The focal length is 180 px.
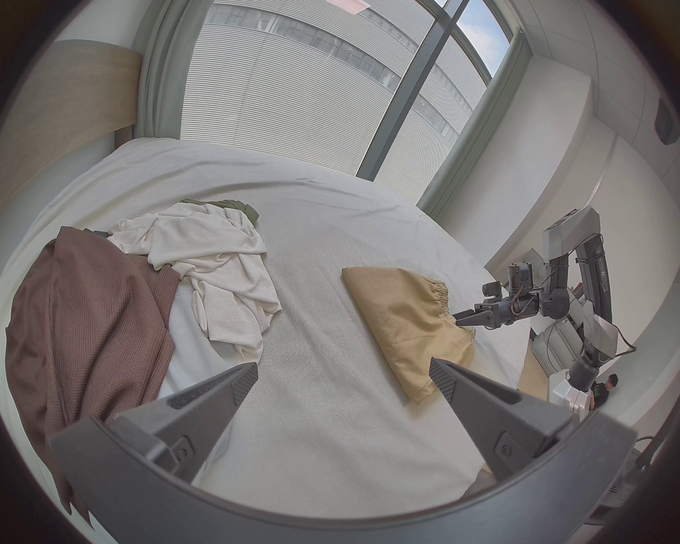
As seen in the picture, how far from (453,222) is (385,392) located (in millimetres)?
2082

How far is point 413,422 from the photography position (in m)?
0.197

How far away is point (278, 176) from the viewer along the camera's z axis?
62.4 cm

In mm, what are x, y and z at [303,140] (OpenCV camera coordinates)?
(-243, -876, 1040)

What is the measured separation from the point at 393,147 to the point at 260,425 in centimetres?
165.8

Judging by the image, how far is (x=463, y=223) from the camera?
1705mm

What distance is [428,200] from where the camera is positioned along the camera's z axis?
1.639m

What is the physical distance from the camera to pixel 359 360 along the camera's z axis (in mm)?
247

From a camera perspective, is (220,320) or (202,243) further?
(202,243)

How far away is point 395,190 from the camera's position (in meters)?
1.544

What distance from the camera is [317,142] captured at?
42.82 inches

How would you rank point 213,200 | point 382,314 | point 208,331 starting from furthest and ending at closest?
point 213,200 > point 382,314 > point 208,331

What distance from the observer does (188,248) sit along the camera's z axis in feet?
0.659

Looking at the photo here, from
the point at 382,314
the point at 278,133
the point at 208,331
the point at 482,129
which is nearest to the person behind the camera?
the point at 208,331

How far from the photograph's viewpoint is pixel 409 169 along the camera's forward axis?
144.1 cm

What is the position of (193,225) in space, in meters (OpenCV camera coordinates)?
(-0.220, -0.070, 0.224)

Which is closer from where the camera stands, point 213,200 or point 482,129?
point 213,200

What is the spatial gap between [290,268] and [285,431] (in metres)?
0.245

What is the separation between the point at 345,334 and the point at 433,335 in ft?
0.525

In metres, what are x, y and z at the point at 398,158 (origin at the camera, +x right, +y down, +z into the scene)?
(0.484, -0.946, 1.325)

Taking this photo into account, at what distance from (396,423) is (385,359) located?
9.5 centimetres

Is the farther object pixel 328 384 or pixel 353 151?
pixel 353 151

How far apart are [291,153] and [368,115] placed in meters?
0.639
